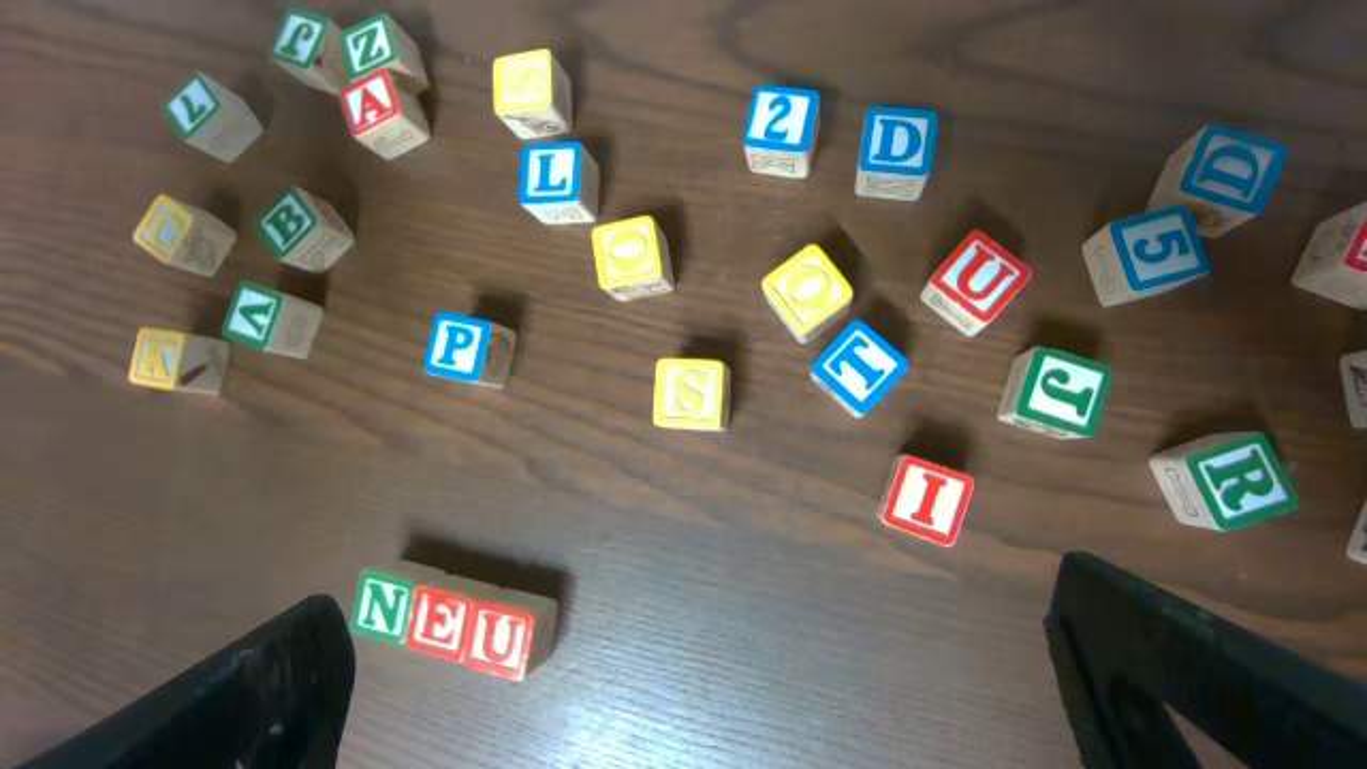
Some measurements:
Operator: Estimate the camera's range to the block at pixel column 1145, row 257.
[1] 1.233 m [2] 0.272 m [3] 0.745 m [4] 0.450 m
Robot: [2] 0.272 m
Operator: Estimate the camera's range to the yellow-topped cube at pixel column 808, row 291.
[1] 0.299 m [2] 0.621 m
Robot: [1] 0.299 m
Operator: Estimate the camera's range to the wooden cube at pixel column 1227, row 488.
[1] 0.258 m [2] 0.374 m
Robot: [1] 0.258 m
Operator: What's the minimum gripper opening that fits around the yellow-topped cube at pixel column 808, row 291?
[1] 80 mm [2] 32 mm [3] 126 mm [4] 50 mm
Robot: [2] 32 mm
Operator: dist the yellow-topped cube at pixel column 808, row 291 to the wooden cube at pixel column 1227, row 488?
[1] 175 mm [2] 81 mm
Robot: [1] 175 mm
